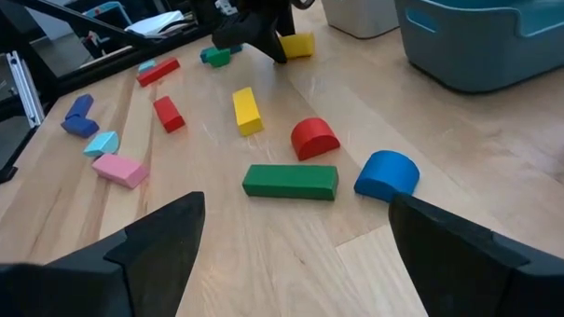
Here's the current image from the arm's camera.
What's the depth of the green bar at (307, 182) in this frame?
a. 14.0 cm
b. 22.6 cm
c. 8.7 cm
d. 5.4 cm
-> b.
Side offset from my fingertips to the blue half-round block at (390, 175)?
a. 7.1 cm to the right
b. 7.1 cm to the left
-> a.
How far in front of the end effector tip, along its axis, is the blue half-round block at (390, 175)?
a. 8.6 cm
b. 5.3 cm
-> a.
Which direction, left or right, aligns the end effector with the green bar at (307, 182)?
a. left
b. right
-> b.
